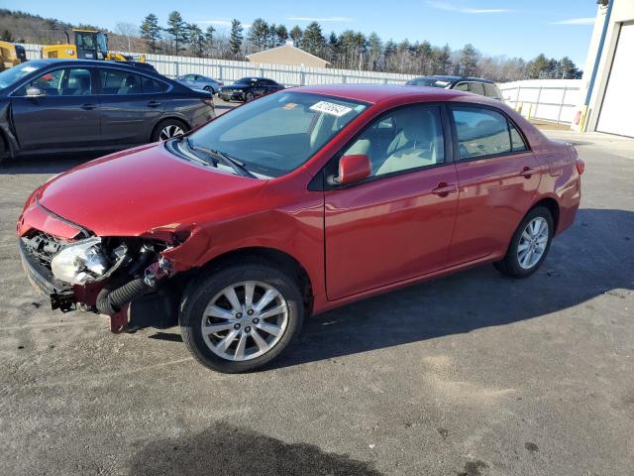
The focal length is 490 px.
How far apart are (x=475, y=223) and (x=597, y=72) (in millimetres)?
20457

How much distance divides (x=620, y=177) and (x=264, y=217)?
10.5 m

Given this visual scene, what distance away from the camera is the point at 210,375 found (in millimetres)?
3115

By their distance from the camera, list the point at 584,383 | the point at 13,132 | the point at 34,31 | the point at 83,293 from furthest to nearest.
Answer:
the point at 34,31
the point at 13,132
the point at 584,383
the point at 83,293

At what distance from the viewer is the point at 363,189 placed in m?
3.26

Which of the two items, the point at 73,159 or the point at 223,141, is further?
the point at 73,159

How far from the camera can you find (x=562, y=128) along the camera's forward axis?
24.1 meters

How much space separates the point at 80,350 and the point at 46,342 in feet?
0.87

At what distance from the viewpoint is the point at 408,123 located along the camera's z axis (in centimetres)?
370

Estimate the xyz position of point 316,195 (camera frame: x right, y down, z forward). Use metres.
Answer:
(0.00, -0.26, 3.10)

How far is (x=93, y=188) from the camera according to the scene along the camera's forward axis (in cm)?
318

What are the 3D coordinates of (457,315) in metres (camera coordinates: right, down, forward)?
(1.16, 0.64, 4.09)

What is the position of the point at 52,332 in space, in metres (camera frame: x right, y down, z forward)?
(-1.83, 0.66, 3.43)

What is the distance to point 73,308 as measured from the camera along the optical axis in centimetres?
285

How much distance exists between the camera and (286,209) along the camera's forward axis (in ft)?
9.80

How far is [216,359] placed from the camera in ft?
10.0

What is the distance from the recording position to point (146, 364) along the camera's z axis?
10.4 ft

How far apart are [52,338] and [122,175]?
121cm

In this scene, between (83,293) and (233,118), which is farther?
(233,118)

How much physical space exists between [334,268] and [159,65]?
40091mm

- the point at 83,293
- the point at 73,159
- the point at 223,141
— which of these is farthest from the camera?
the point at 73,159

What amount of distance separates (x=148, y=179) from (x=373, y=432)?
2074 millimetres

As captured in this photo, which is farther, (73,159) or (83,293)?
(73,159)
